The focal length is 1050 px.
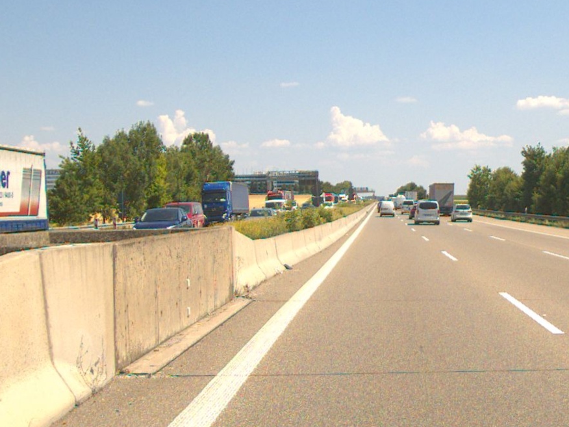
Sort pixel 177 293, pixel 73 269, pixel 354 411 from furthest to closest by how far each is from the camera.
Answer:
1. pixel 177 293
2. pixel 73 269
3. pixel 354 411

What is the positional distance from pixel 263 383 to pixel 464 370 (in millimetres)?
1993

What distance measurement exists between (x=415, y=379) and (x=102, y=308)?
111 inches

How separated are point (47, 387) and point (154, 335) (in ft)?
10.9

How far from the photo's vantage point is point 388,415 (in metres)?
7.88

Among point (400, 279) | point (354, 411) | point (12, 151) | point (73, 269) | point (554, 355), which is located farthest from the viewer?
point (12, 151)

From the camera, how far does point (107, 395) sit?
8.72m

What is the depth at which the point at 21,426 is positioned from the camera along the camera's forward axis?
22.6 feet

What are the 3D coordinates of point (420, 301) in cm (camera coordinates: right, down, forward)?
(224, 139, 1719)

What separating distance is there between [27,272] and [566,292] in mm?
13098

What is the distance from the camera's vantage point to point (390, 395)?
8.63 meters

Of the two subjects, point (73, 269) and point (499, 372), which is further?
point (499, 372)

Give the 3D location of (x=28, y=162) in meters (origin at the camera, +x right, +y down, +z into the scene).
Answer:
(-10.30, -1.95, 43.96)

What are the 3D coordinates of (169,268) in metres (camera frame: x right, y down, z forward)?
(-1.26, 0.59, 11.90)

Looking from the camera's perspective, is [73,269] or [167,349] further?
[167,349]

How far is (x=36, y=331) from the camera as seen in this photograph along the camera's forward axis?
25.6ft

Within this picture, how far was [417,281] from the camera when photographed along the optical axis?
21.6 meters

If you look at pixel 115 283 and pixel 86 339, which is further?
pixel 115 283

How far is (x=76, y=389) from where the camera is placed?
27.0ft

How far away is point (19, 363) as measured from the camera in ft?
24.0

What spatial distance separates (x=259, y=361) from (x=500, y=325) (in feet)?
14.4

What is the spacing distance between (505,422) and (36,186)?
3922 cm

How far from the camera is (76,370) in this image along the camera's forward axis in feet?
27.9
